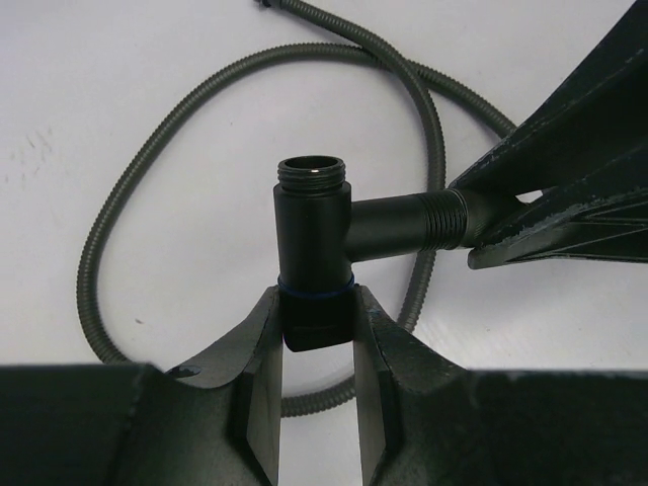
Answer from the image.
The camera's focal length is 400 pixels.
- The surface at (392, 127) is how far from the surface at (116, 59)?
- Roughly 271 mm.
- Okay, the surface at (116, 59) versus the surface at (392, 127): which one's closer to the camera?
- The surface at (392, 127).
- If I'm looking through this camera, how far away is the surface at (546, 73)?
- Roughly 325 mm.
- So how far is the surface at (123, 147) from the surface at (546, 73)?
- Roughly 365 mm.
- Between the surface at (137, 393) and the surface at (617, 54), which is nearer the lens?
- The surface at (137, 393).
